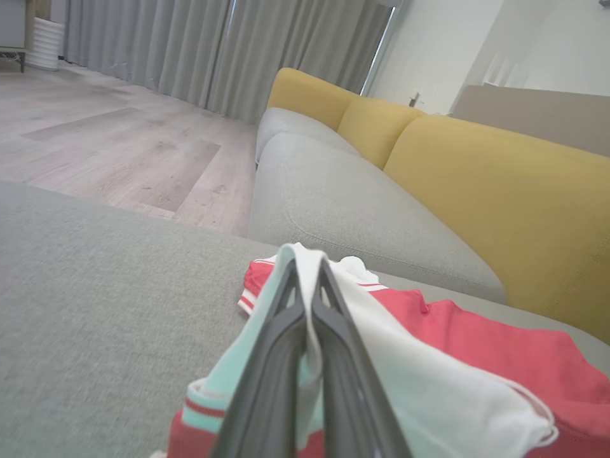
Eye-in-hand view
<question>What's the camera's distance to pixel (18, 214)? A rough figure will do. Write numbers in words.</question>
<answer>Twenty-seven centimetres</answer>
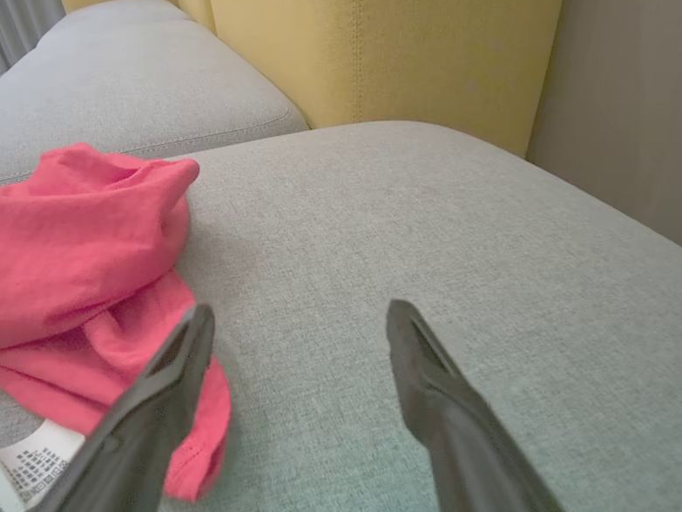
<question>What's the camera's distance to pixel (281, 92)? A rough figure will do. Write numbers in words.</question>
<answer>Sixty-six centimetres</answer>
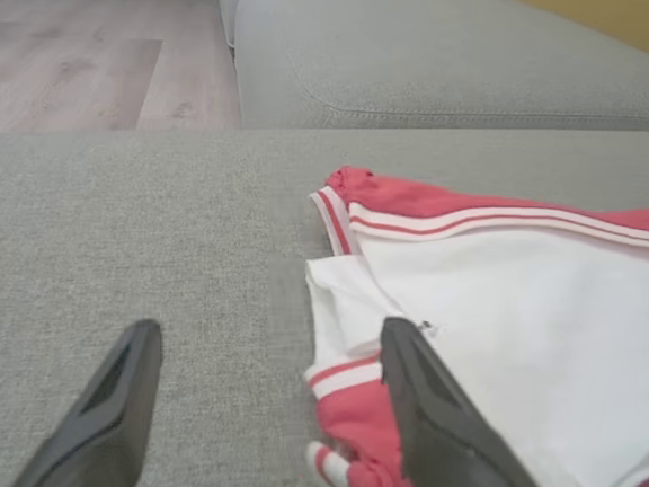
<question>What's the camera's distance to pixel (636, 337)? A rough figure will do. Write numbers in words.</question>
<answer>Eighteen centimetres</answer>
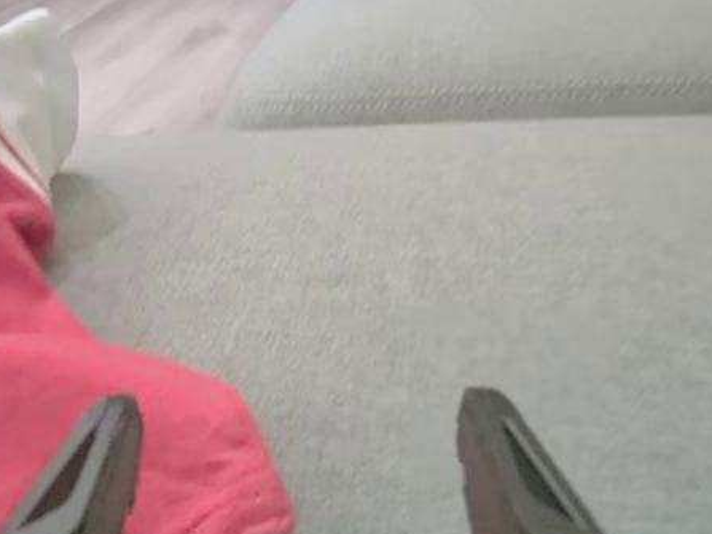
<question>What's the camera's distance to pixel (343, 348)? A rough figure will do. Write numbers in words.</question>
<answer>Twenty-three centimetres</answer>
